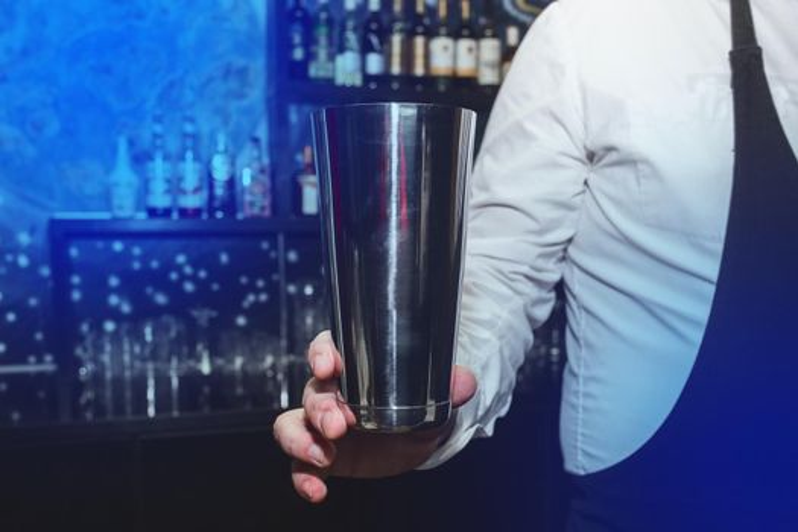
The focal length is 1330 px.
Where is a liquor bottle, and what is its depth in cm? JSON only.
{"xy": [158, 175], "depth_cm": 391.4}
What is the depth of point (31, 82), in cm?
409.7
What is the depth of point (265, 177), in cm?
402.2
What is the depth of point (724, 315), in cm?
179.0
